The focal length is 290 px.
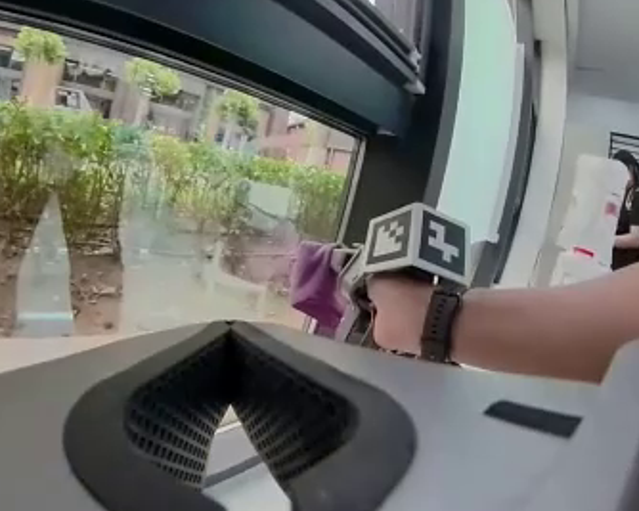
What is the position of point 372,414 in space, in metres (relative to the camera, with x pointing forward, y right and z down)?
(0.067, 0.013, 0.036)

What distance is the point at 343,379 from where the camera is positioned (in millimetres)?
80

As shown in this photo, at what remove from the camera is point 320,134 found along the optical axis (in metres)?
0.407

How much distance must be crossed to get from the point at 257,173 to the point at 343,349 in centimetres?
31.1

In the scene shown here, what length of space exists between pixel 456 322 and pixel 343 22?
0.930 ft

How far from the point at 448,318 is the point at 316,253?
248 mm

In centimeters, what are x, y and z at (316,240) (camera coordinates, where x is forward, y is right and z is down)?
(49.4, -0.4, -2.5)

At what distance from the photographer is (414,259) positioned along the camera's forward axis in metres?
0.266

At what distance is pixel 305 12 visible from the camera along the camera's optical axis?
0.200 meters

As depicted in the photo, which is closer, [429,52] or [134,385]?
[134,385]

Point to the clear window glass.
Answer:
[39,215]

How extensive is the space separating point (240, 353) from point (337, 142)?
1.310 feet

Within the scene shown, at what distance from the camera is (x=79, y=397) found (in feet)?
0.174

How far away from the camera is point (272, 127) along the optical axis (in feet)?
1.140

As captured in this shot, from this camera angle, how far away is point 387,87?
34.0cm

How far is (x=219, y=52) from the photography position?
0.632ft

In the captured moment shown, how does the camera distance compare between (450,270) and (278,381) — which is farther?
(450,270)

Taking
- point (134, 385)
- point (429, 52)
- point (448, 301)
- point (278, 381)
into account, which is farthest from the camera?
point (429, 52)
